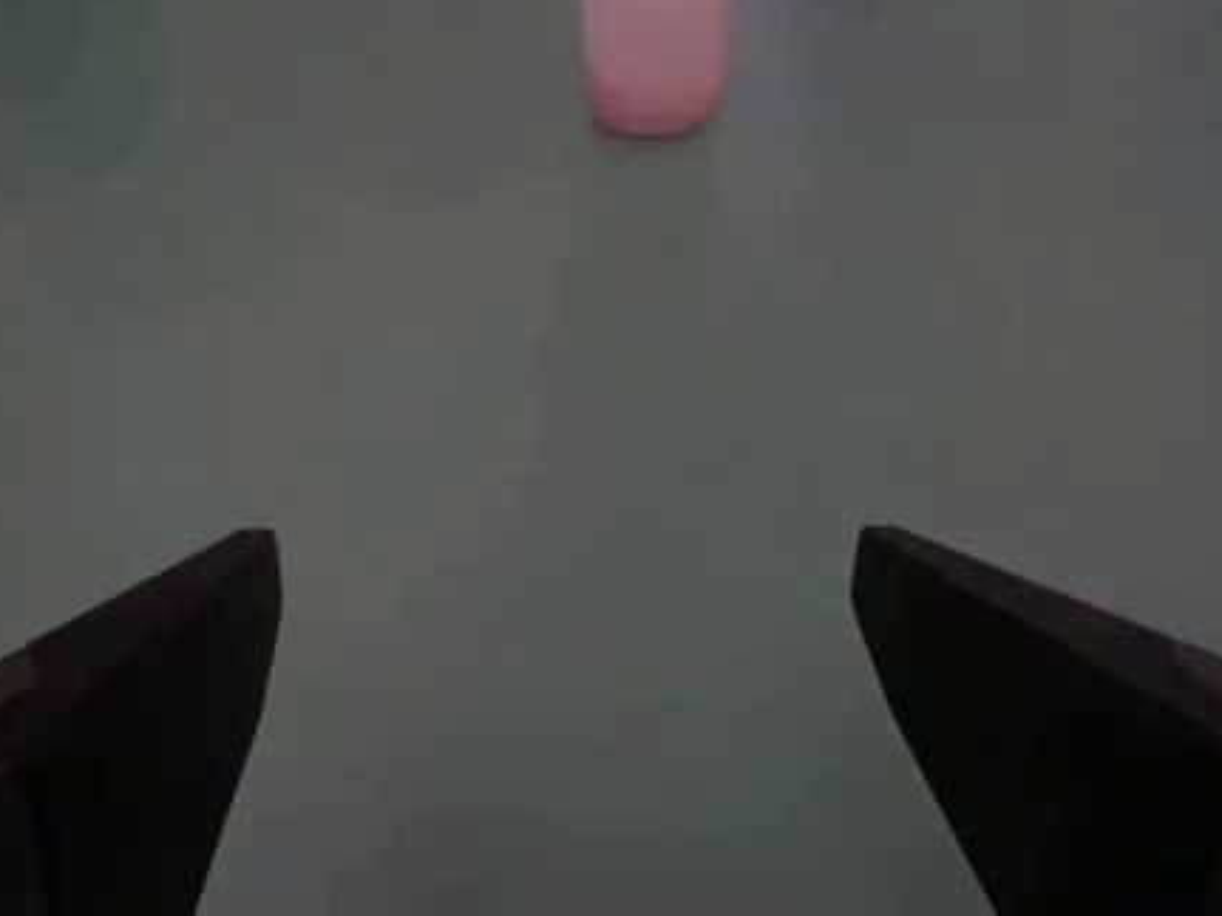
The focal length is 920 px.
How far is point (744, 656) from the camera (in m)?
0.145
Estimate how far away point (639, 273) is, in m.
0.198
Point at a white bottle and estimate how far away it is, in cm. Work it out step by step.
Location: (684, 4)
Endpoints: (582, 17), (727, 17)
Span in the image = 727 - 582 = 145 px
Real span ≈ 3.3 cm
Distance from the camera = focal length × real span / span in the image = 920 × 3.3 / 145 = 20.9 cm
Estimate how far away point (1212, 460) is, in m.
0.154
